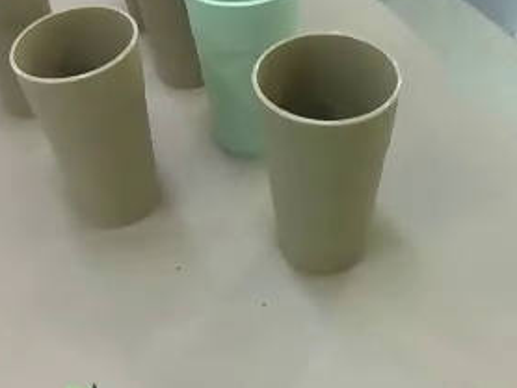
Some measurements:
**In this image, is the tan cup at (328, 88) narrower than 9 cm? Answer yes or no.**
Yes.

